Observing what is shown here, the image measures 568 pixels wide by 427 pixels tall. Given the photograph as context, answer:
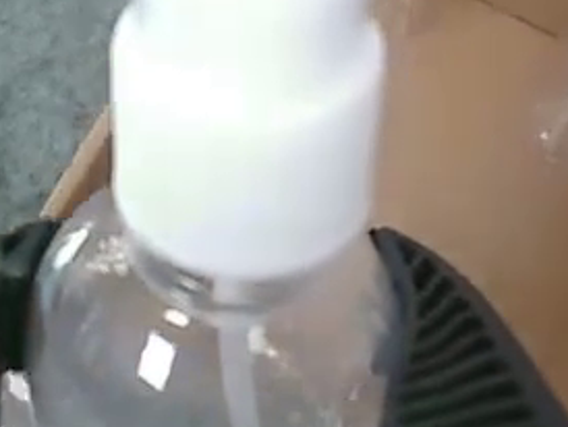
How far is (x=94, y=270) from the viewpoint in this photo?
0.108m

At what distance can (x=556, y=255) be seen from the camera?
366 mm

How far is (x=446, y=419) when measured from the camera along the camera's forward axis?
103 mm

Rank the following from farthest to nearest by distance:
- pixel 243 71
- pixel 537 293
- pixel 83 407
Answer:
pixel 537 293 > pixel 83 407 > pixel 243 71

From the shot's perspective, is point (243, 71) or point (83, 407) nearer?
point (243, 71)

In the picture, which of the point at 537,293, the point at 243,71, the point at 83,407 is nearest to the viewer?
the point at 243,71

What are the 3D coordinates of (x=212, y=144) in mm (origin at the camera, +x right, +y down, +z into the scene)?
(-6, -6, 82)

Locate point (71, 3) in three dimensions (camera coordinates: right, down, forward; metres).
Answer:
(-0.085, -0.084, 0.365)

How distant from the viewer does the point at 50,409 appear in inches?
4.48

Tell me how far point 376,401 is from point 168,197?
3.9 cm

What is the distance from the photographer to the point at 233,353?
3.99 inches

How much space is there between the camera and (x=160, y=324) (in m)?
0.102

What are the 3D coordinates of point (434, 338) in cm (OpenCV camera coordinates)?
(1.7, 1.4, 11.3)

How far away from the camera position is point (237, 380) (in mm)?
103

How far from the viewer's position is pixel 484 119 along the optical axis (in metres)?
0.380

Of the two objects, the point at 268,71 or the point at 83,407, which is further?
the point at 83,407

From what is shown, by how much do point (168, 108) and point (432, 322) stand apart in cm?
4.8

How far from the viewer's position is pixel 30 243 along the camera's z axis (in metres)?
0.121

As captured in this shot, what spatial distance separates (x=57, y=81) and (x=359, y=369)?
270mm

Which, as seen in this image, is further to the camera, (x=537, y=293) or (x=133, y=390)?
(x=537, y=293)

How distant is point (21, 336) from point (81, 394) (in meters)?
0.013

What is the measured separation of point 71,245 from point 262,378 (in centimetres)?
2.9

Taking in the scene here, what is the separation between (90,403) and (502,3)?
0.321 meters
